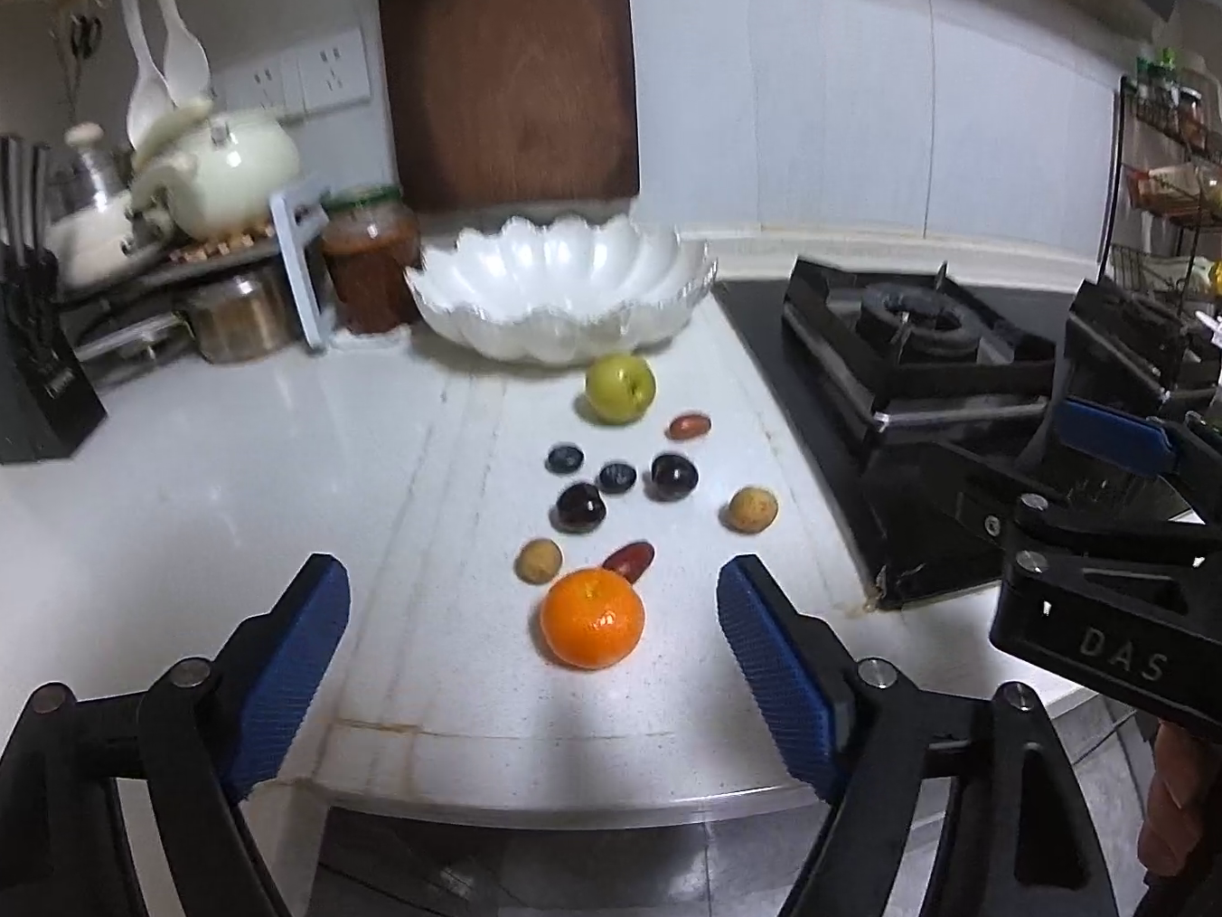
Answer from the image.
> Is the green apple more than 8 centimeters in width? Yes or no?
no
> Tell me: the empty white scalloped bowl or the jar, which is nearer the camera?
jar
> Do you think the wooden cutting board or the orange is closer to the camera?
orange
